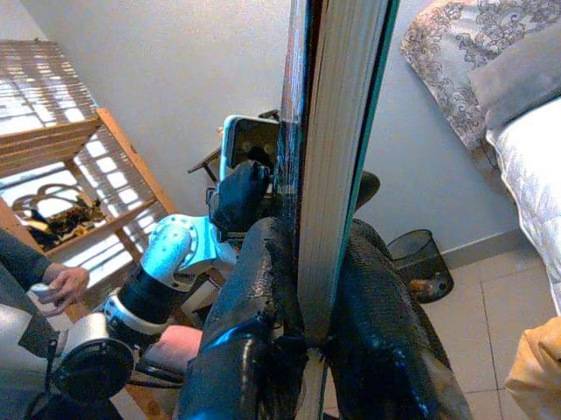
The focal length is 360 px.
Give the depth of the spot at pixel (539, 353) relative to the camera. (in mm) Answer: 405mm.
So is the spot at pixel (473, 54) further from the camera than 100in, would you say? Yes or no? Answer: No.
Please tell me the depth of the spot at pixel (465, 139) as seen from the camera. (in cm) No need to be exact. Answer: 119cm.
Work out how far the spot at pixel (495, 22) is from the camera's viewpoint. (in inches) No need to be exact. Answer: 44in.
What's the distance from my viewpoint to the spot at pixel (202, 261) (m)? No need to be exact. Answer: 0.30m.
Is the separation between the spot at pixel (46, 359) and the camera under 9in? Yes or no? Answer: No.
